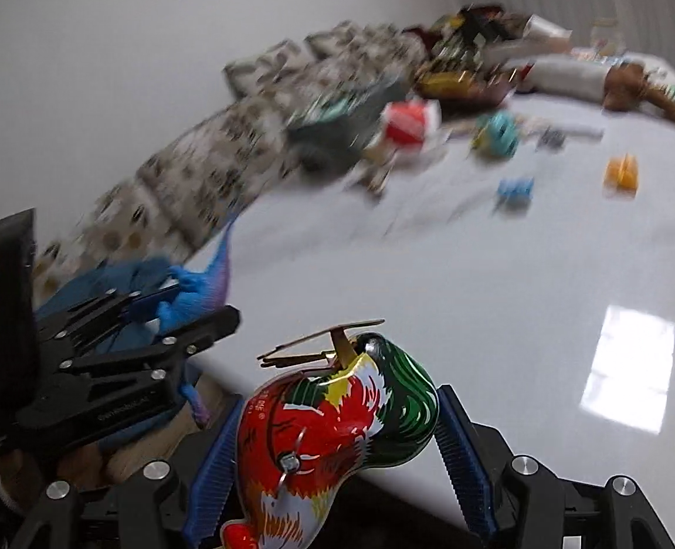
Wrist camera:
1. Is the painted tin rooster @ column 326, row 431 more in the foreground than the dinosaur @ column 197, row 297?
Yes.
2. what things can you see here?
there's a painted tin toy in a gripper, a blue and purple toy in another gripper, a white table with small colorful items and a bunch of clutter, and a sofa with a patterned cover.
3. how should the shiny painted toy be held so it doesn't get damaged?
gently by its sides, without squeezing hard
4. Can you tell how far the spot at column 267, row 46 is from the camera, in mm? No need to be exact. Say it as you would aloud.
One thousand eight hundred eighteen millimetres.
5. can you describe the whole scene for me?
a gripper is holding a colorful painted metal toy beside a glossy white table, and another black gripper on the left holds a blue and purple toy. small blurry items are scattered on the table, with more clutter piled toward the far end. a sofa with a patterned cover sits along a pale wall.
